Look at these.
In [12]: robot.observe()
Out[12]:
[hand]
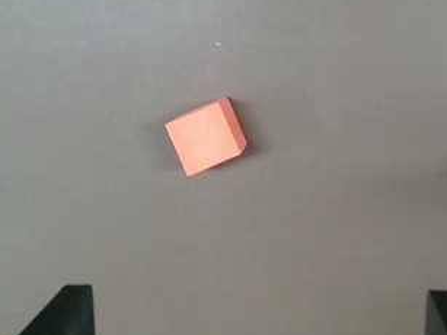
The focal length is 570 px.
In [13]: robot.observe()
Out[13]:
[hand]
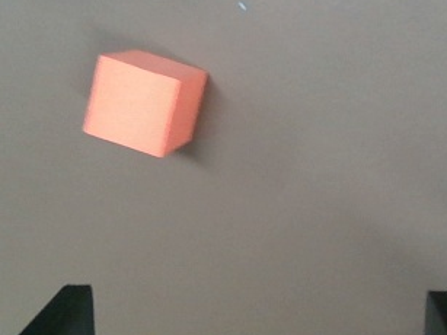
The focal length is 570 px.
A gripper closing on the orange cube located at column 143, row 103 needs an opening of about 8.4 centimetres.
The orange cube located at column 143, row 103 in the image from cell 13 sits 40.5 centimetres from the camera.
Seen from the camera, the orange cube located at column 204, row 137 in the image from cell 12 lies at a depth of 59.2 centimetres.
